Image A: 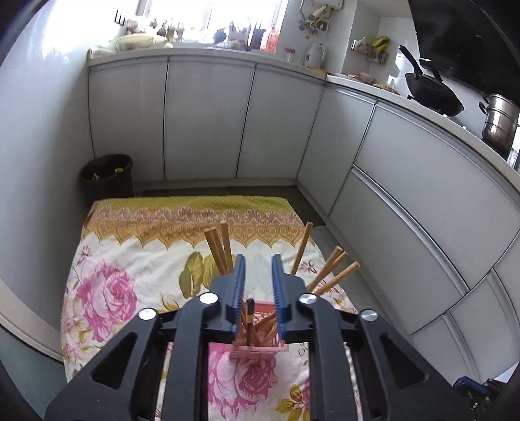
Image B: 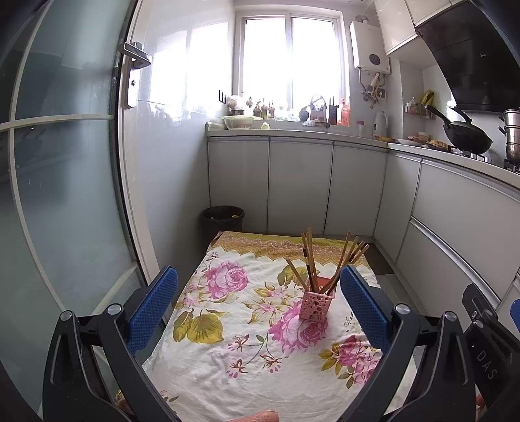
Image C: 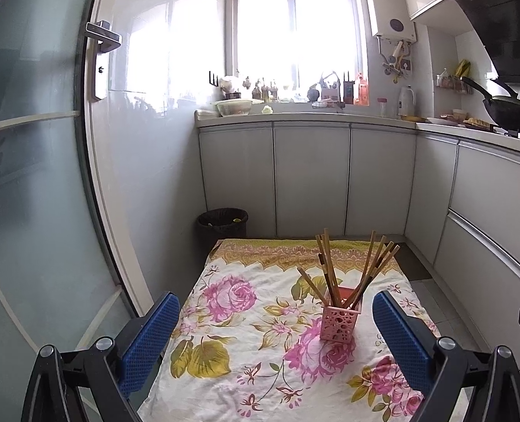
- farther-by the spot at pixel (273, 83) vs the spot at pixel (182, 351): 47.9 inches
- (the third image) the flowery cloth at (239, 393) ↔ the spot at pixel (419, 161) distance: 52.7 inches
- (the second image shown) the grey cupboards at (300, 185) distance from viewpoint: 49.8 inches
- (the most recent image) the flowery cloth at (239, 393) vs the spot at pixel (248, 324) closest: The flowery cloth at (239, 393)
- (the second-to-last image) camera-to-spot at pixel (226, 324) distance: 17.2 inches
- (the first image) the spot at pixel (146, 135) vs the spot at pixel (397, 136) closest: The spot at pixel (397, 136)
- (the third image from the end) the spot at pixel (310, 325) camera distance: 2.7 inches
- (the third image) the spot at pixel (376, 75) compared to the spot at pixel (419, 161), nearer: The spot at pixel (419, 161)
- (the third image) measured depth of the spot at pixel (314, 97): 62.9 inches
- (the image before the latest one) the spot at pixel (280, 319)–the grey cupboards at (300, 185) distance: 37.1 inches
